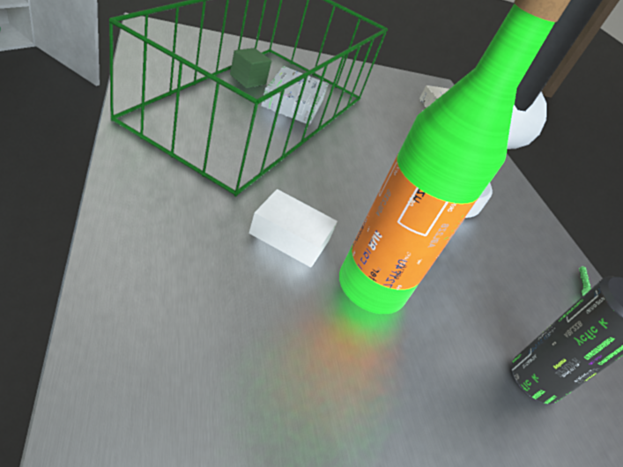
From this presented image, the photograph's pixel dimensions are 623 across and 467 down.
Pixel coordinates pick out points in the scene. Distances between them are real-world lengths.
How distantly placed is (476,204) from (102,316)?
46.1 cm

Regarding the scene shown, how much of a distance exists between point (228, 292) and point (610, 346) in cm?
32.3

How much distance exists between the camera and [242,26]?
27.56 inches

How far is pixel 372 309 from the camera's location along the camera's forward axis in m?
0.46

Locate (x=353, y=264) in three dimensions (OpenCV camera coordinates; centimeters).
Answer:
(4.1, 3.0, 44.9)

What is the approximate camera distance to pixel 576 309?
393mm

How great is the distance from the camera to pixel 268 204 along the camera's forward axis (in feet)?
1.59

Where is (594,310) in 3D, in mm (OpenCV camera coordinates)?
(227, 62, 374)

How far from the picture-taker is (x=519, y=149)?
8.190ft

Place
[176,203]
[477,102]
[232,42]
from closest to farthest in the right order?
[477,102] < [176,203] < [232,42]

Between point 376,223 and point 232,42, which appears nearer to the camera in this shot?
point 376,223

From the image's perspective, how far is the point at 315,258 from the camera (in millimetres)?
481

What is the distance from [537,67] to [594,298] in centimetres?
26.1

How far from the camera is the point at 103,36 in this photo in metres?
2.09

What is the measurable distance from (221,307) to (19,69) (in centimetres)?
180.2

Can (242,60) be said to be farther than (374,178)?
Yes

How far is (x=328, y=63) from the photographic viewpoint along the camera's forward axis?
555 millimetres
